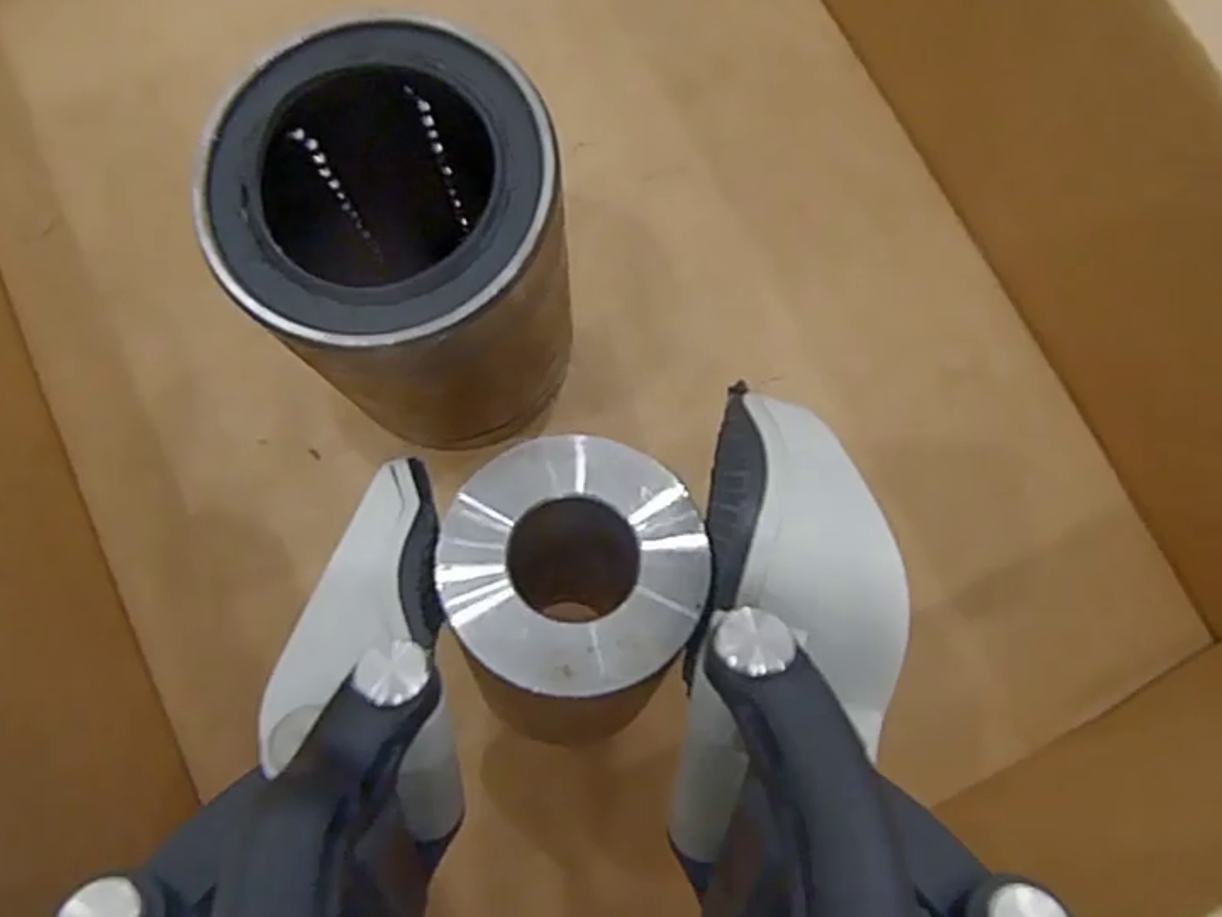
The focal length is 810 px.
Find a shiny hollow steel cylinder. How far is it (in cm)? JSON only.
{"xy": [377, 195], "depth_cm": 13.0}
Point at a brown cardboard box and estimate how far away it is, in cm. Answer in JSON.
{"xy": [1031, 70], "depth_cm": 14.4}
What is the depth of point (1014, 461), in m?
0.169
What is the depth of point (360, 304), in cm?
10.6
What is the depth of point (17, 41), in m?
0.192
